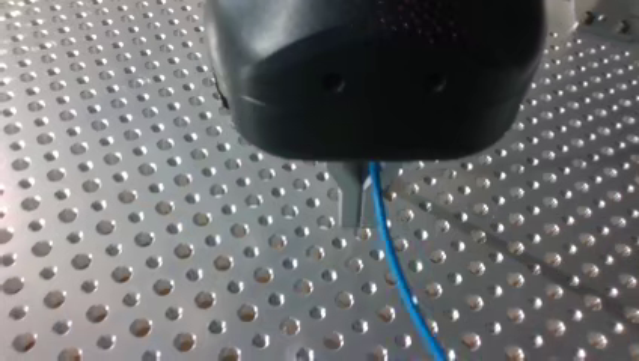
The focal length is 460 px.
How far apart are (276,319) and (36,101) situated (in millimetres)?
194

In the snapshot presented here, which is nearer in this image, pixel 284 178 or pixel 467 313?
pixel 467 313

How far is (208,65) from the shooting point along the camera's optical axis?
1.003ft

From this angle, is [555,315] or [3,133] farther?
[3,133]

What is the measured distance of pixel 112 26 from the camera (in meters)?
0.32

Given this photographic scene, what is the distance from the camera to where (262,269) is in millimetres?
220

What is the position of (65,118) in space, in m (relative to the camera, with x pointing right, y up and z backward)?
(-0.150, 0.044, -0.265)

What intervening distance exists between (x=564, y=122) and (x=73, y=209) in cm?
30.6

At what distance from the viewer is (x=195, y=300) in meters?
0.21

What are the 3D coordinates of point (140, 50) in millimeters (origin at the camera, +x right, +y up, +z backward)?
(-123, 97, -307)

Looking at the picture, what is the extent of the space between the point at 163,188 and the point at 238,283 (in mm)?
69

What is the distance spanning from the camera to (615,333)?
0.22m

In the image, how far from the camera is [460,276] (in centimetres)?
23.1

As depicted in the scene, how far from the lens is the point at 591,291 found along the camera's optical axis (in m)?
0.23

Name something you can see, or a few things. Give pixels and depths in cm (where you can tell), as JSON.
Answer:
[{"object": "perforated table", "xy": [151, 263], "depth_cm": 21.7}, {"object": "blue cable", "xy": [395, 263]}]

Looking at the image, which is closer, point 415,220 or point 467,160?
point 415,220

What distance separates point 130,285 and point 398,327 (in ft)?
0.40

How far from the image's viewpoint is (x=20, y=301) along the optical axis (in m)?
0.20
